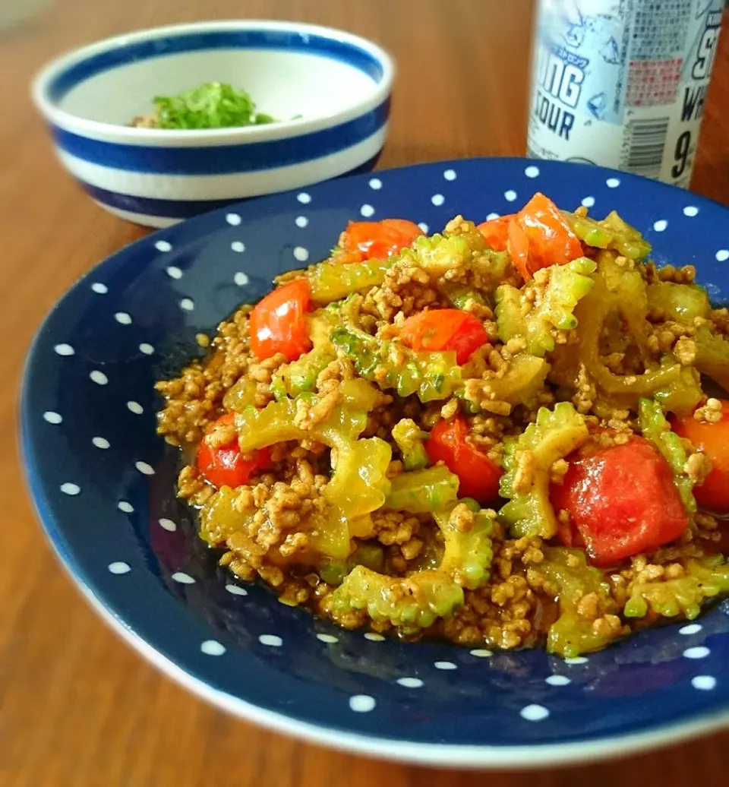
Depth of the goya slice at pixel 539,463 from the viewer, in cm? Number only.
30.0
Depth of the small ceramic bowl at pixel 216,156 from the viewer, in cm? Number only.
39.1
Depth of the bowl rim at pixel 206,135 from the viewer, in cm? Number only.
38.6
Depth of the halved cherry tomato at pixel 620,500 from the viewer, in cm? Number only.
29.5
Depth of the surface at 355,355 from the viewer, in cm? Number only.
31.4
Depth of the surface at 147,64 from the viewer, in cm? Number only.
46.7
